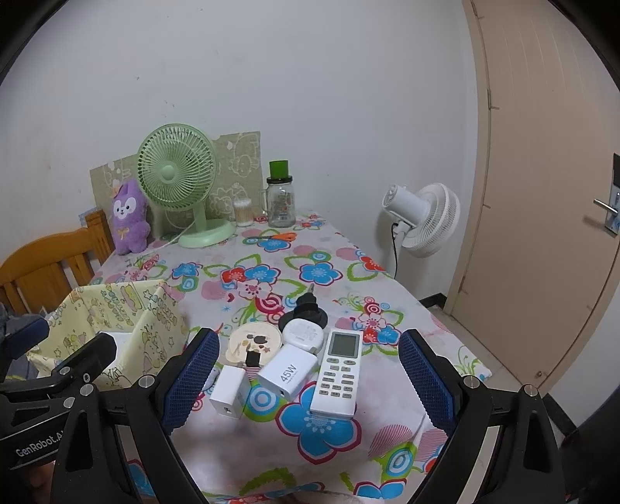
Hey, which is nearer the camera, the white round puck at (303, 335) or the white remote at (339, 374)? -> white remote
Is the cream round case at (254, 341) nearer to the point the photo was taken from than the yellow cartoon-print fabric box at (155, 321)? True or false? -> False.
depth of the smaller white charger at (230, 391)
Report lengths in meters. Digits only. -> 0.199
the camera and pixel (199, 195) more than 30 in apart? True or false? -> False.
